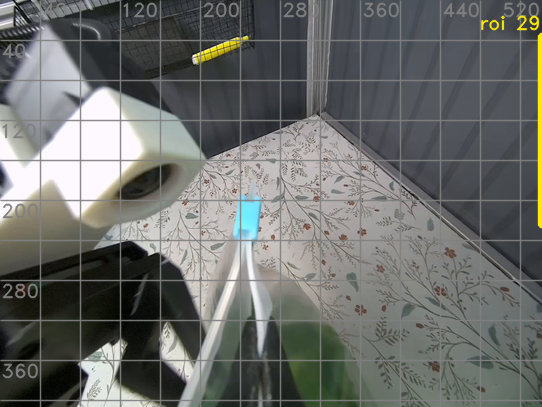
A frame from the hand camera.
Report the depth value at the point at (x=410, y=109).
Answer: about 48.8cm
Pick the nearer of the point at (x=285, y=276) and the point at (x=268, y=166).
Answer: the point at (x=285, y=276)
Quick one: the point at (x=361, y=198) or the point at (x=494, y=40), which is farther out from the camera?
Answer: the point at (x=361, y=198)
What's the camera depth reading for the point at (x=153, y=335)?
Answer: about 12.1cm
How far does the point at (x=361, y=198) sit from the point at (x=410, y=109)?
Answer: about 19.9cm
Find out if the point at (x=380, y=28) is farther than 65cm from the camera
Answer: no
